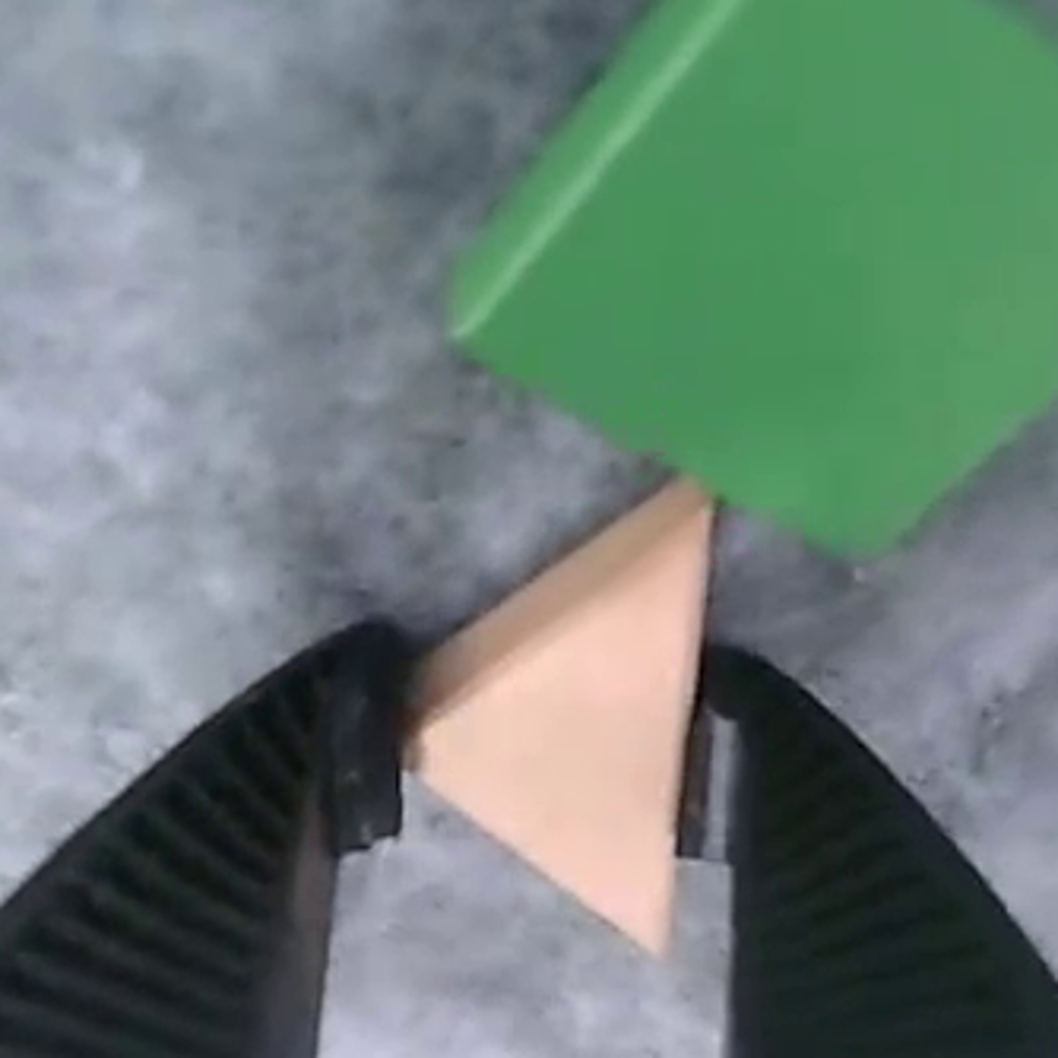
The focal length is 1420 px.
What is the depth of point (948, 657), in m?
0.119
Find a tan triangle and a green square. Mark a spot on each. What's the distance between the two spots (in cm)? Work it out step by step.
Tan triangle: at (578, 711), depth ≈ 10.8 cm
Green square: at (856, 283), depth ≈ 8.9 cm
Offset across the image ≈ 3.5 cm
Depth offset = 10.8 − 8.9 = 1.9 cm
Distance = √(offset across the image² + depth offset²) = √(3.5² + 1.9²) = 4.0 cm
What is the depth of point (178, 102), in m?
0.090
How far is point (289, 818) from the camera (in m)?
0.101
